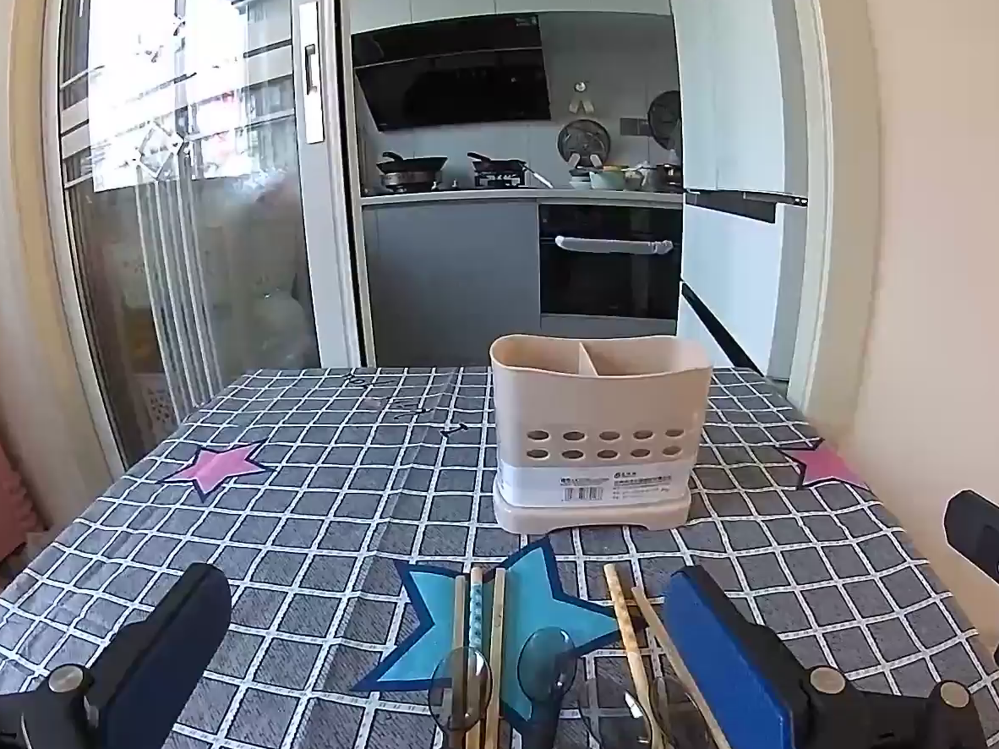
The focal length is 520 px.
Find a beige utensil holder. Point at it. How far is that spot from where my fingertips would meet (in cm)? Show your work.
Where the fingertips would meet: pixel (445, 554), depth ≈ 13.1 cm
Beige utensil holder: pixel (597, 422), depth ≈ 33.7 cm
Forward = object depth - fingertip depth = 33.7 - 13.1 = 20.6 cm
Right of the fingertips ≈ 10.1 cm
Down from the fingertips ≈ -3.2 cm
Distance = √(forward² + right² + down²) = √(20.6² + 10.1² + (-3.2)²) = 23.2 cm
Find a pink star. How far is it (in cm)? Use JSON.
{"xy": [212, 467], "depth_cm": 50.0}
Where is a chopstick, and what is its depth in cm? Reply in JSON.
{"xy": [611, 571], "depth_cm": 32.7}
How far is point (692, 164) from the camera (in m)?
1.187
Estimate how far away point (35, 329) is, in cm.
86.4
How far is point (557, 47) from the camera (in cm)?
196.7
